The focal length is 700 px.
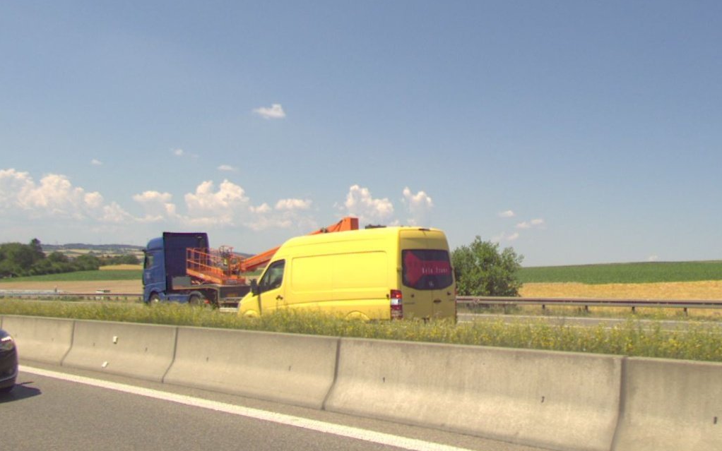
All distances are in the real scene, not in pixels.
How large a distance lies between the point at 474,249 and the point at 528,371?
704cm

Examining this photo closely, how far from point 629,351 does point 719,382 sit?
4.48 ft

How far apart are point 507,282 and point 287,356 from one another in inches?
258

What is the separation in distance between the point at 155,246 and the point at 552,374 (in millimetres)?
31889

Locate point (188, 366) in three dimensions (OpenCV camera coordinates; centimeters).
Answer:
(-243, 196, 1013)

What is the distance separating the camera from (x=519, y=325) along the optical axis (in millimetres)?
8652

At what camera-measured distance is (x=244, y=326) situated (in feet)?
32.5

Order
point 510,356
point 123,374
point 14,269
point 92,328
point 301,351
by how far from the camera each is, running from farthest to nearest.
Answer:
1. point 14,269
2. point 92,328
3. point 123,374
4. point 301,351
5. point 510,356

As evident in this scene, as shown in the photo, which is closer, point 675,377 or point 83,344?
point 675,377

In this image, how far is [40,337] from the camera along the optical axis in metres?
13.9

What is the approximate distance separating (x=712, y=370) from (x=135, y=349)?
8.80 metres

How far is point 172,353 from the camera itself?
10519 millimetres

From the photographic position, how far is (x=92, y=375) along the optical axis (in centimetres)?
1171

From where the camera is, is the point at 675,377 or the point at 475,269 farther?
the point at 475,269

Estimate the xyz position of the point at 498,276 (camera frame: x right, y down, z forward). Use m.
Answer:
(2.69, 0.96, 13.55)

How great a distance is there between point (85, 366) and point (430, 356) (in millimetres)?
7422

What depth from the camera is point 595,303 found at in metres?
27.2

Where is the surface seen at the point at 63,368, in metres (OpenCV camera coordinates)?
(-5.17, 2.45, 12.70)

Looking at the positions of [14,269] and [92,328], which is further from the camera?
[14,269]

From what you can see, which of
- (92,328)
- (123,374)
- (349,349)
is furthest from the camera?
(92,328)

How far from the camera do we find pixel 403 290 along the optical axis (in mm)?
13390

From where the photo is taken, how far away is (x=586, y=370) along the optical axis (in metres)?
5.73

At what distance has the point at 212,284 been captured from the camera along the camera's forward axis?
32693 millimetres
